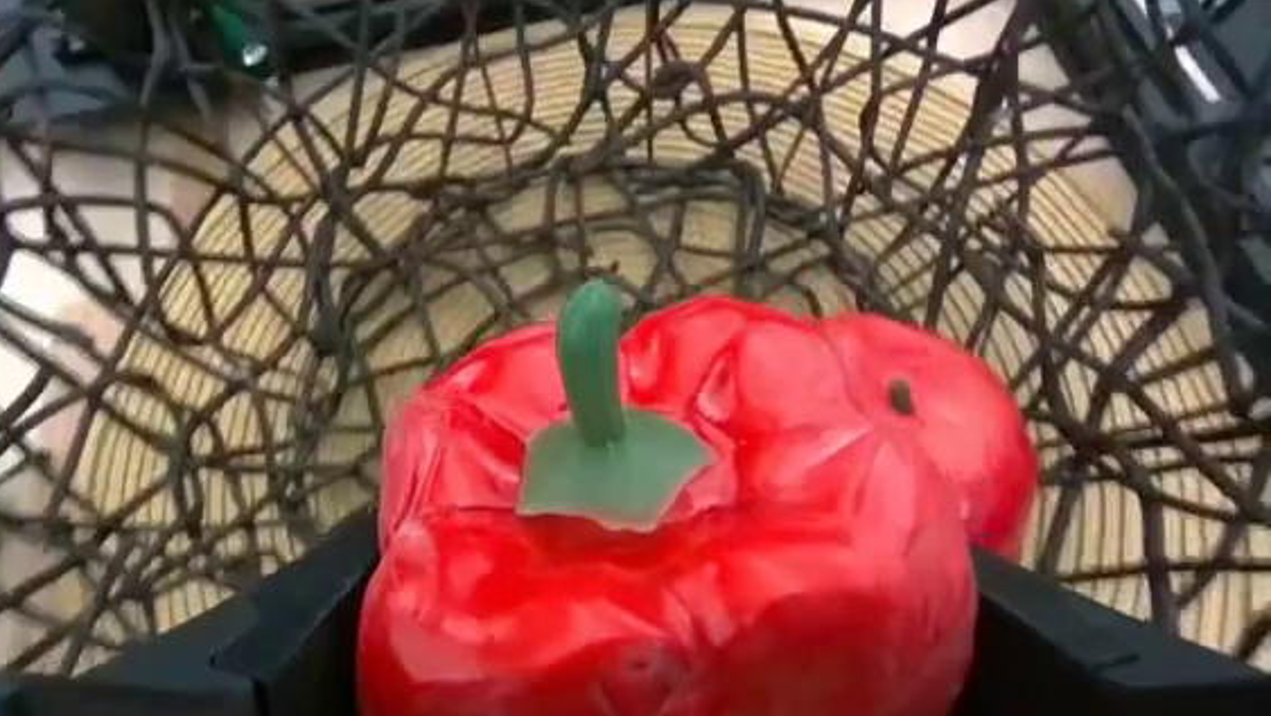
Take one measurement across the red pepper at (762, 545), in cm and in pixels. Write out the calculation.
Actual size ≈ 5.9 cm
Edges: (384, 545), (967, 545)
Apparent size = 967 − 384 = 583 px
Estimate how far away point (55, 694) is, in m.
0.041
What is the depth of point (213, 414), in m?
0.220
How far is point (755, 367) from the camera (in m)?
0.086
